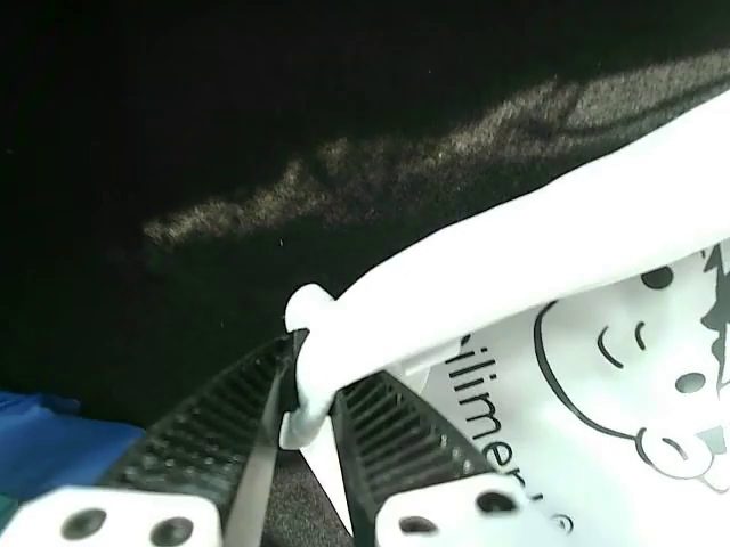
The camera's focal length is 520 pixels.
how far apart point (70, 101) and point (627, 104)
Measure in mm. About 198 millimeters
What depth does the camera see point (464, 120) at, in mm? About 179 millimeters
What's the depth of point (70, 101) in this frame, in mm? About 194 millimeters
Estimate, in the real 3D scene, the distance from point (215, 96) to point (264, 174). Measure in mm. About 33 millimeters
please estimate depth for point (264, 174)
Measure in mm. About 191 millimeters
